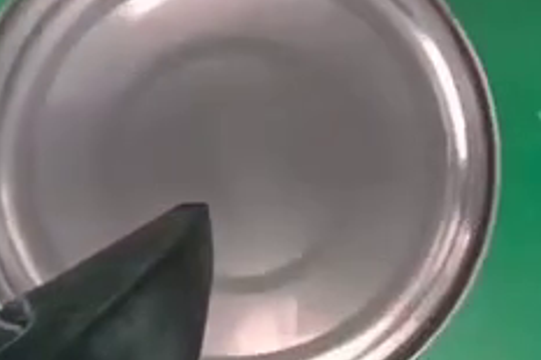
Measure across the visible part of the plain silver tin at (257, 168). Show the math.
True size ≈ 9.0 cm
Edge pixels: (7, 5), (460, 301)
Apparent size = sqrt((460 - 7)^2 + (301 - 5)^2) = 541 px
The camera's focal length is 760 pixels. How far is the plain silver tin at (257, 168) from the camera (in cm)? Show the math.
Distance from the camera = focal length * true size / apparent size = 760 * 9.0 / 541 = 12.6 cm
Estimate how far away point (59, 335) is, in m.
0.067
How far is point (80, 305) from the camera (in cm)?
7.3
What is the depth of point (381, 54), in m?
0.128
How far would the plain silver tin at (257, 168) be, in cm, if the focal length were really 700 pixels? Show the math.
Distance from the camera = focal length * true size / apparent size = 700 * 9.0 / 541 = 11.6 cm
